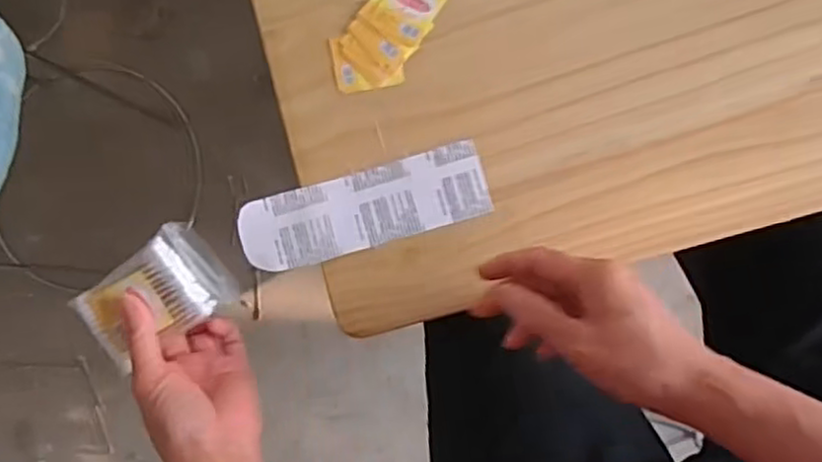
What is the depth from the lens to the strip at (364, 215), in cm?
49.7
